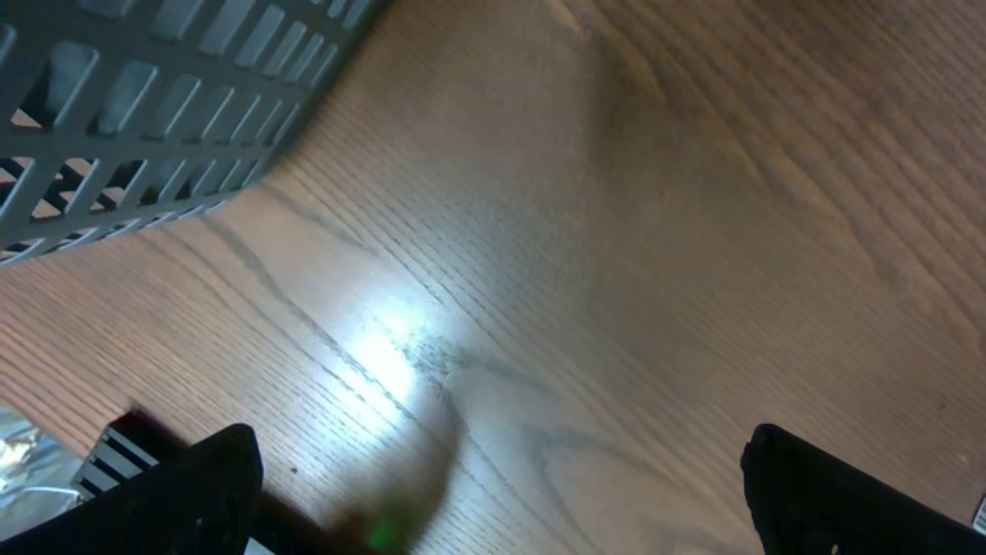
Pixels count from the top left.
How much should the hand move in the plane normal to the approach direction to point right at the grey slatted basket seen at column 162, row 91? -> Left by 112 mm; up by 55 mm
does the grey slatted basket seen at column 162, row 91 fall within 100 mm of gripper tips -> No
